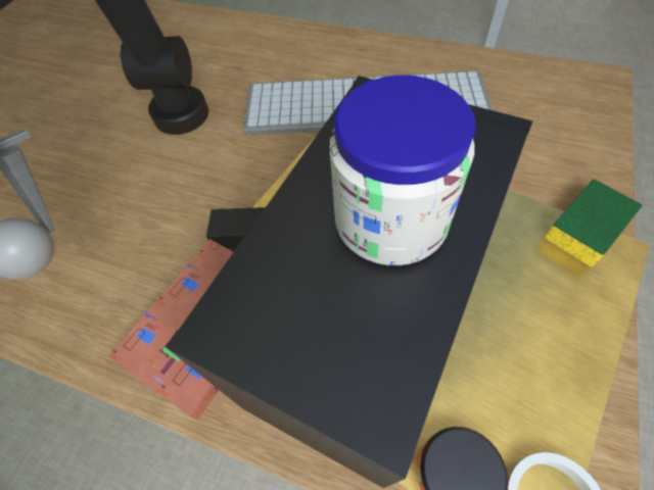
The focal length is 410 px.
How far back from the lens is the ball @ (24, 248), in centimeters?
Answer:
35.9
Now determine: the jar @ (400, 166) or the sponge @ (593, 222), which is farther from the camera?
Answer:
sponge
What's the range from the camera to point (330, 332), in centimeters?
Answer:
28.3
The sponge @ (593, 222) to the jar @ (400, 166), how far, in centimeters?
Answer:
45.1
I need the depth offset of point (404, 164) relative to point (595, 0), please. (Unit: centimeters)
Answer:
-188.4
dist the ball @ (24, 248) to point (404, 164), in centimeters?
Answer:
34.0
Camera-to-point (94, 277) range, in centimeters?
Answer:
59.1
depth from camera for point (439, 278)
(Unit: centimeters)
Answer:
29.9
